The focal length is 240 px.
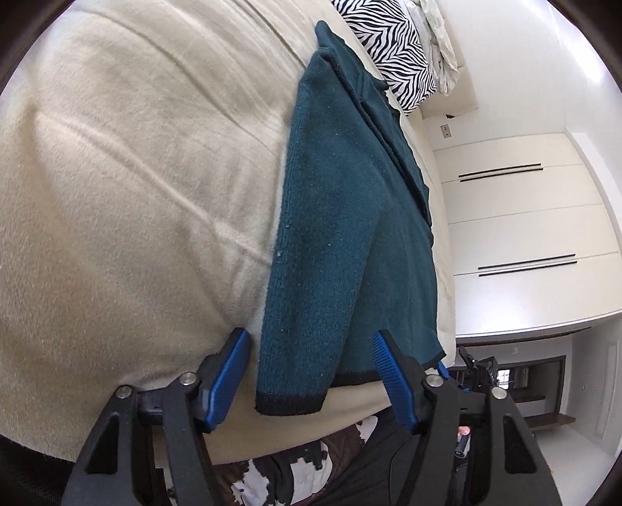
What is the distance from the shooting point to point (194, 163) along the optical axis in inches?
3.64

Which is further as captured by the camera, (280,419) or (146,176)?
(280,419)

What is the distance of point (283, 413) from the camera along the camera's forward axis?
0.341 feet

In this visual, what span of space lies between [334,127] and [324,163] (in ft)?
0.223

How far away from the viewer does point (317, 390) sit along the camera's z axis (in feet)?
0.389

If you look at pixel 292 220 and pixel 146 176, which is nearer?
pixel 146 176

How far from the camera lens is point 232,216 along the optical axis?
108 millimetres

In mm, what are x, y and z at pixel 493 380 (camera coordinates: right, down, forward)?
(375, 251, 329)

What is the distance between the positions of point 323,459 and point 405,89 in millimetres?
1125

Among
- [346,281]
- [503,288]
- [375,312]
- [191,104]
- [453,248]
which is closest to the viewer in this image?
[191,104]

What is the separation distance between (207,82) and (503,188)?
2.586 metres

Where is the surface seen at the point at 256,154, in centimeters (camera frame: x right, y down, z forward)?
(-3.1, -5.6, 12.5)

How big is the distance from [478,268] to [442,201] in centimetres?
96.0

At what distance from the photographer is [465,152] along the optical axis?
83.09 inches

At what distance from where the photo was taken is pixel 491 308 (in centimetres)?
148.5

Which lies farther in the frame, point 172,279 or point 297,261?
point 297,261

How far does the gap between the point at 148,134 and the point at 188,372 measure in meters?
0.096

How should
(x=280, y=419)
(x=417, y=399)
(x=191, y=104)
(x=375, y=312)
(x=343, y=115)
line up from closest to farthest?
(x=417, y=399), (x=191, y=104), (x=280, y=419), (x=375, y=312), (x=343, y=115)

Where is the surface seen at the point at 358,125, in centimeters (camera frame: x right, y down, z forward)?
(6.0, -16.5, 27.2)

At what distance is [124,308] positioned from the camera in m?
0.059

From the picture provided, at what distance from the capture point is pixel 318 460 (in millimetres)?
221

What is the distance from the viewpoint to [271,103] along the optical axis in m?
0.145

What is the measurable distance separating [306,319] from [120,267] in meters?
0.095
